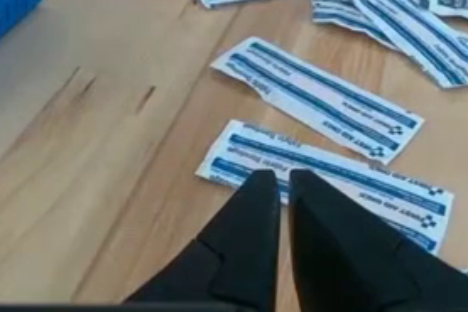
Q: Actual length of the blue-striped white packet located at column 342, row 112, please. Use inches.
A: 3.5 in end to end.
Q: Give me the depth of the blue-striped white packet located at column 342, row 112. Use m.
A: Roughly 0.230 m.
